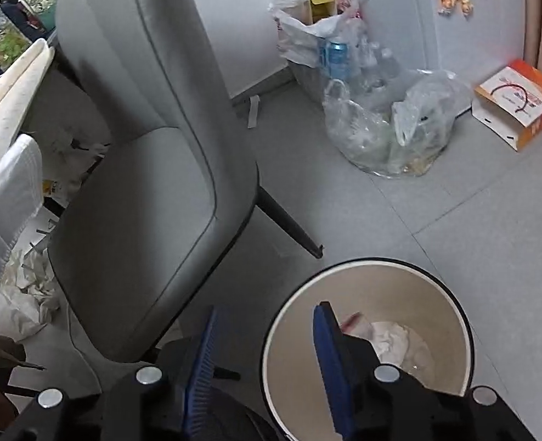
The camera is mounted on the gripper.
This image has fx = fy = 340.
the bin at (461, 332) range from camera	30.2 cm
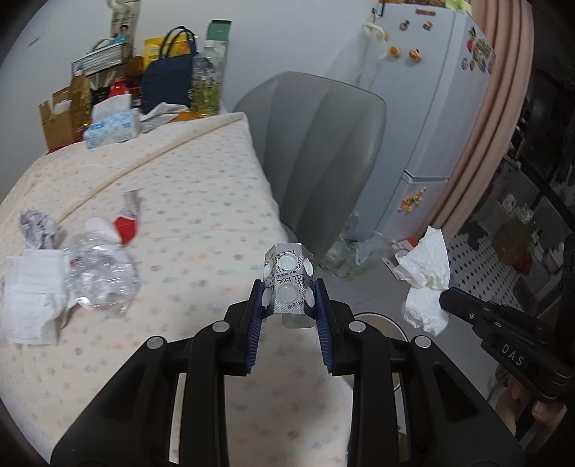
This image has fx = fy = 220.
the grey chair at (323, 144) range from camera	54.1 cm
